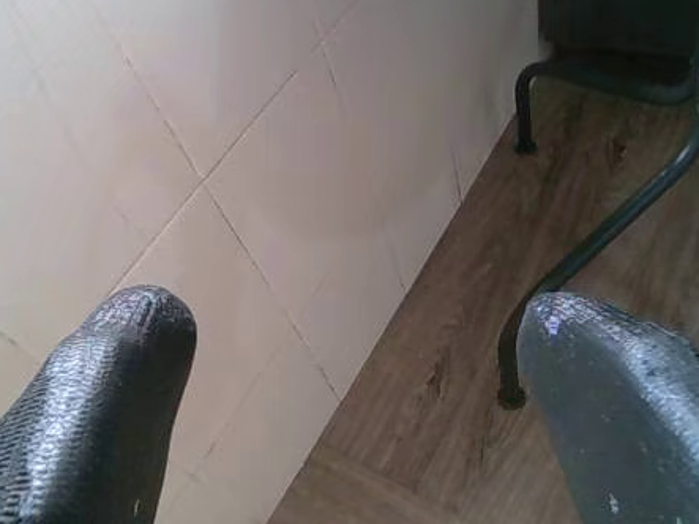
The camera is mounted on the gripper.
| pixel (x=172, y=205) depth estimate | 515 mm. |
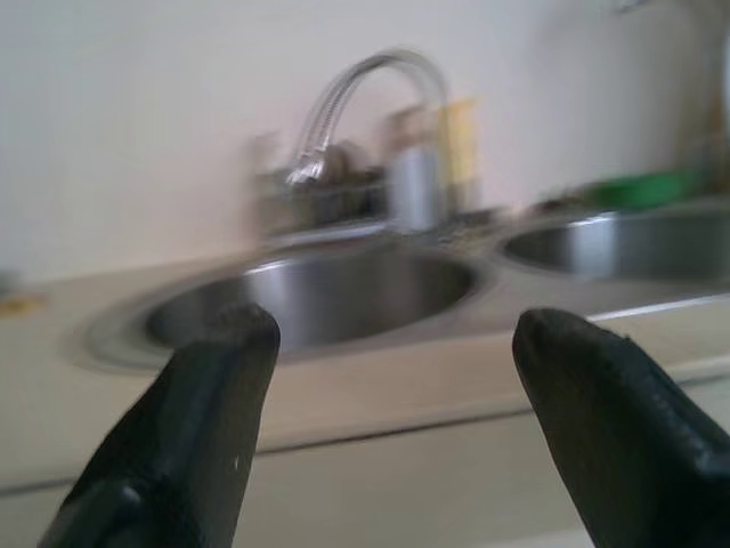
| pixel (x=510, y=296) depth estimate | 405 mm. |
